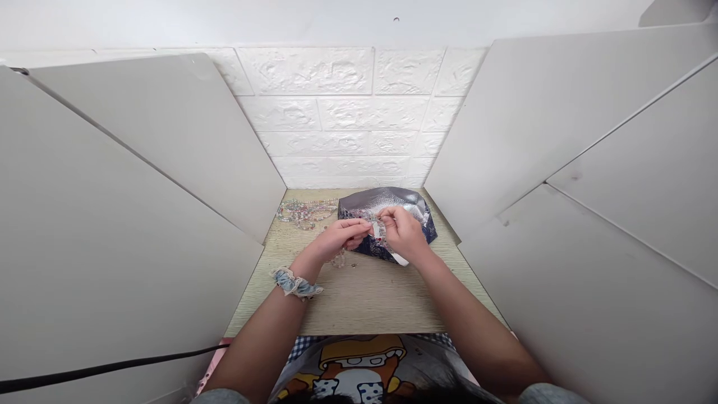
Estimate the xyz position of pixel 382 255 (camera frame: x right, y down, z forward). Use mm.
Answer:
(48, 129, 332)

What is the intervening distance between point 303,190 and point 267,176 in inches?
9.66

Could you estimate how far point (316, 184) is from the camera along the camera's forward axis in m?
0.503

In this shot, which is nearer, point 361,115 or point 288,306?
point 288,306

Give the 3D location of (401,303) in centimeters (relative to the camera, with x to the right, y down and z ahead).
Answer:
(7.2, 21.4, 28.7)

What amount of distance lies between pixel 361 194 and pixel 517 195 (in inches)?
10.77

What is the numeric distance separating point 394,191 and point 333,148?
0.627ft

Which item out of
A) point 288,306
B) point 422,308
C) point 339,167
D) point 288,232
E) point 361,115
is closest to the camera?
point 288,306

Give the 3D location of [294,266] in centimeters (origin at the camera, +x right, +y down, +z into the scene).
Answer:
(-8.7, 12.0, 25.2)

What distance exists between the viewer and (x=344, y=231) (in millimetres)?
259

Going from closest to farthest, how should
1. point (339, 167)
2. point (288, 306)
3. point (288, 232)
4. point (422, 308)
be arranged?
point (288, 306) < point (422, 308) < point (288, 232) < point (339, 167)

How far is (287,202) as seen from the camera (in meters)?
0.460

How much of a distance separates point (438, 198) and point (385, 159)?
176 millimetres

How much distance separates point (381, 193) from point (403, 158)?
0.121 metres

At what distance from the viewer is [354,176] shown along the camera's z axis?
0.473 meters

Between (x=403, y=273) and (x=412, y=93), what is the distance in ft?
1.366

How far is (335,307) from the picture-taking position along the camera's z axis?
0.283 m

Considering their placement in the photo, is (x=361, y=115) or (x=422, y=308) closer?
(x=422, y=308)

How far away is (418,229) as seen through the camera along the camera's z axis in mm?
265

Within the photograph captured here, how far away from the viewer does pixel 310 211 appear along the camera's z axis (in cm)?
43.7

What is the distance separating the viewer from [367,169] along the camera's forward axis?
0.453 metres

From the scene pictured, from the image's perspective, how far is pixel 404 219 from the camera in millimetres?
259

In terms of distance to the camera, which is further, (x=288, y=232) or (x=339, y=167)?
(x=339, y=167)
